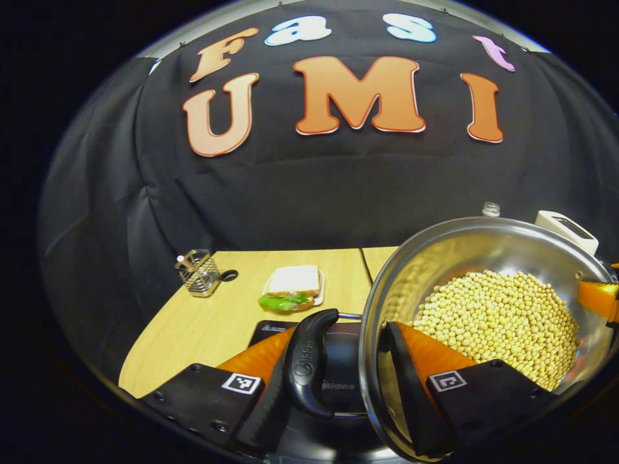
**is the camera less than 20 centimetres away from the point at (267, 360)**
yep

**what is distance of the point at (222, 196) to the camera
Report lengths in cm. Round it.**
The point at (222, 196) is at a depth of 65 centimetres.

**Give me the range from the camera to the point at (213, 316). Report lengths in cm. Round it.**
From the viewpoint of this photo, the point at (213, 316) is 38 centimetres away.

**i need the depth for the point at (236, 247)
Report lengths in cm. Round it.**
The depth of the point at (236, 247) is 76 centimetres.

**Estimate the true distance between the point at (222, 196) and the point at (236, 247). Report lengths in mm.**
The distance from the point at (222, 196) to the point at (236, 247) is 234 millimetres.

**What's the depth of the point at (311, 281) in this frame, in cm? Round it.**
The point at (311, 281) is at a depth of 40 centimetres.

